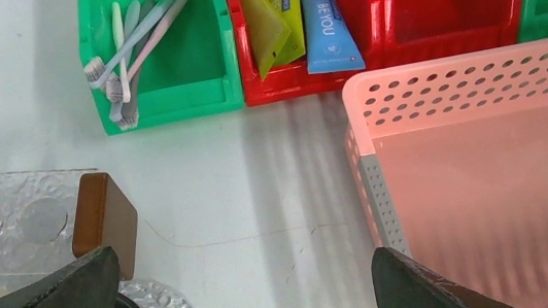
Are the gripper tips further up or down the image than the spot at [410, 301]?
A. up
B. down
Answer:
A. up
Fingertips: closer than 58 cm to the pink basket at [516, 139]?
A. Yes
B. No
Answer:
A. Yes
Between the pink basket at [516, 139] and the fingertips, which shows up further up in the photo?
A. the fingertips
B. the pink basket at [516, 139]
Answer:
B. the pink basket at [516, 139]
